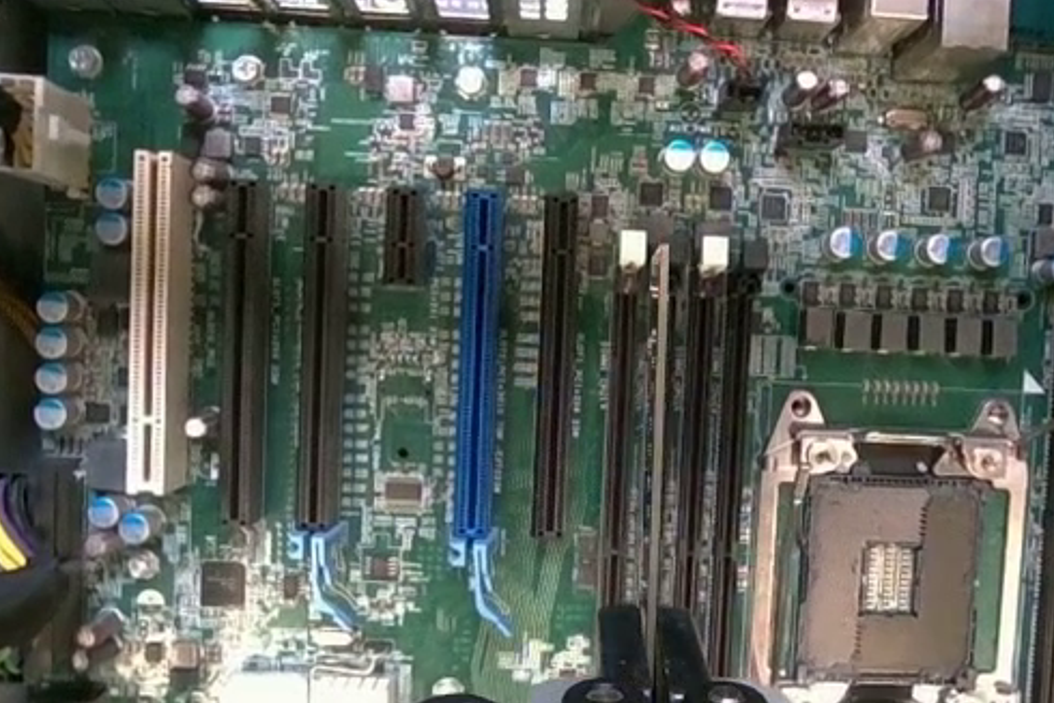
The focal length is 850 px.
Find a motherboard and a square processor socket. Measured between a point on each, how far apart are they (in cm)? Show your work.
Motherboard: at (457, 345), depth ≈ 22.8 cm
Square processor socket: at (891, 549), depth ≈ 23.4 cm
Offset in the image plane ≈ 13.2 cm
Depth offset = 23.4 - 22.8 = 0.6 cm
Distance = √(offset in the image plane² + depth offset²) = √(13.2² + 0.6²) = 13.2 cm
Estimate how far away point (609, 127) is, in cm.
22.7
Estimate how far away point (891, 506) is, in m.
0.233
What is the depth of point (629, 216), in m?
0.228
